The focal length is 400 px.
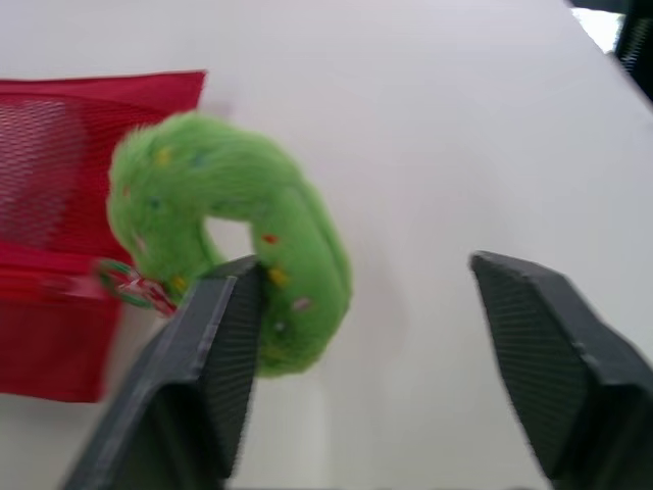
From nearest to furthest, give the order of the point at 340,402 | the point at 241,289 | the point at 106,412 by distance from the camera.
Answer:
the point at 106,412 → the point at 241,289 → the point at 340,402

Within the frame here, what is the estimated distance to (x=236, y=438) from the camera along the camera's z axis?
0.070m

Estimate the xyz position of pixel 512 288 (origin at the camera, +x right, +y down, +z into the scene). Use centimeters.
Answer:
(3.8, 1.0, 8.1)

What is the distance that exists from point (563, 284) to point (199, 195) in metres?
0.081

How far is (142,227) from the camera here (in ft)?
0.340

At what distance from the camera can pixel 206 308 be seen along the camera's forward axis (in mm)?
70

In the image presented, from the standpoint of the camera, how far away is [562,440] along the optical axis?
65 mm

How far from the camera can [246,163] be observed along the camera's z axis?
9.5 centimetres

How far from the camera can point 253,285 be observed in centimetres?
9.2

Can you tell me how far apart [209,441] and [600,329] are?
0.216 feet

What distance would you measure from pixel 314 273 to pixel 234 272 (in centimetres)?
1.9

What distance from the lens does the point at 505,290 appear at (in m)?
0.084

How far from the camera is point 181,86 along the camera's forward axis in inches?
9.13

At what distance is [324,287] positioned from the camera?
98 millimetres

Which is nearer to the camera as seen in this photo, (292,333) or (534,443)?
(534,443)

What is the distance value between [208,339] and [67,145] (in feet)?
0.637

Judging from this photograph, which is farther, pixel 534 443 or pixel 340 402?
pixel 340 402

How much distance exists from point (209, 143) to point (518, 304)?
7.7cm

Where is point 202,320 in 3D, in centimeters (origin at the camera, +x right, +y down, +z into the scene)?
(-2.1, 1.3, 6.7)

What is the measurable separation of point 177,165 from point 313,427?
90mm

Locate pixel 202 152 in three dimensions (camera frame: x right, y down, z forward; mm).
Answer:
(-30, -21, 95)

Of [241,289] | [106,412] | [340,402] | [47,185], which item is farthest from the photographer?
[47,185]

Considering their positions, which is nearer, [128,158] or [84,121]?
[128,158]
